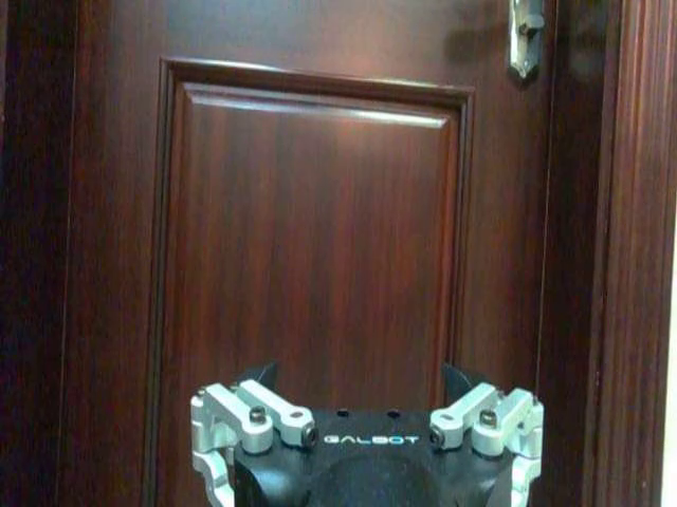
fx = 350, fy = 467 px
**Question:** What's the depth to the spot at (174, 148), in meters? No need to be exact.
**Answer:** 0.48 metres

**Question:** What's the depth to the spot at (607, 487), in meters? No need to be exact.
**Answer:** 0.38 metres

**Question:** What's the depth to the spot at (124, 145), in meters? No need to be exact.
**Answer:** 0.47 metres

